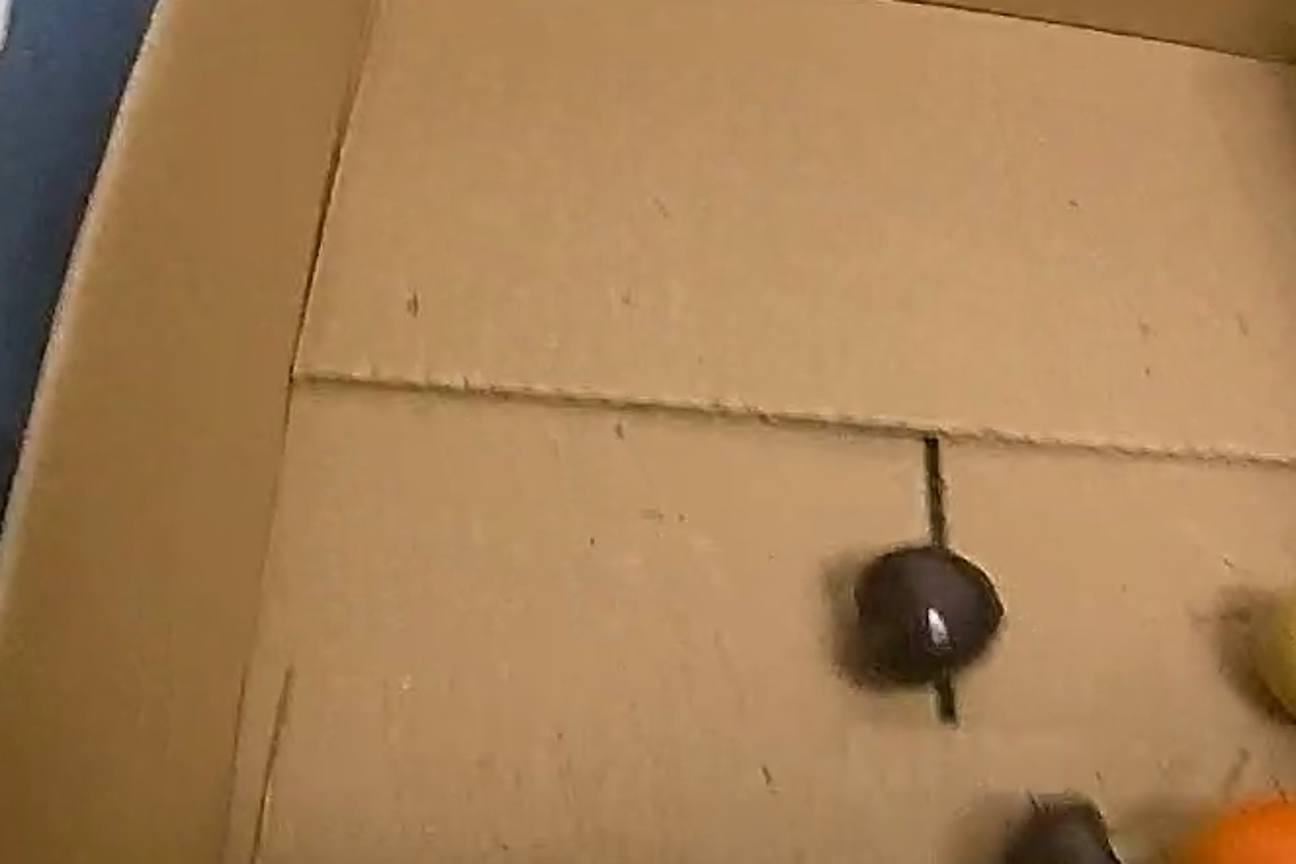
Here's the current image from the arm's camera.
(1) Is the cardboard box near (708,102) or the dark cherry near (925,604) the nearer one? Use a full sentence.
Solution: In this photo, of the cardboard box near (708,102) and the dark cherry near (925,604), the one closer to the camera is the dark cherry.
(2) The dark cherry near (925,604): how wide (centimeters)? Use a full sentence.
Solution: To fit around the dark cherry near (925,604), the fingers should spread 2.8 cm.
